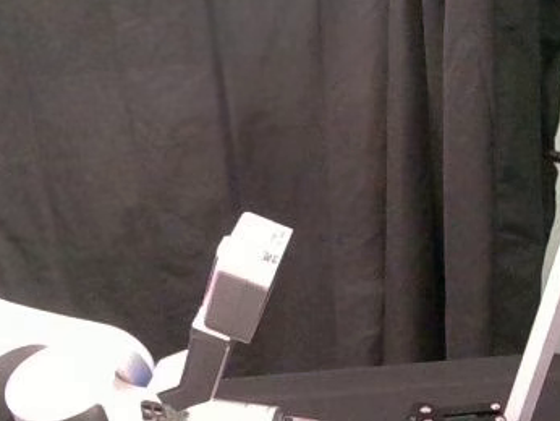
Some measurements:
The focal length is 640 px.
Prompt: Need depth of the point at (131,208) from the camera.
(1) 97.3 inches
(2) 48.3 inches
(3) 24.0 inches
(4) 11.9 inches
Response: 2

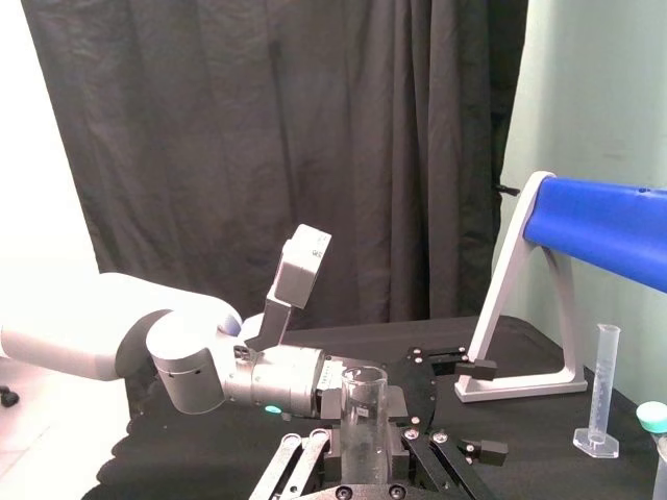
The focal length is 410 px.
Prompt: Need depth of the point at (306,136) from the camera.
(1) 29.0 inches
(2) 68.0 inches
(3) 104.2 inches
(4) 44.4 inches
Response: 4

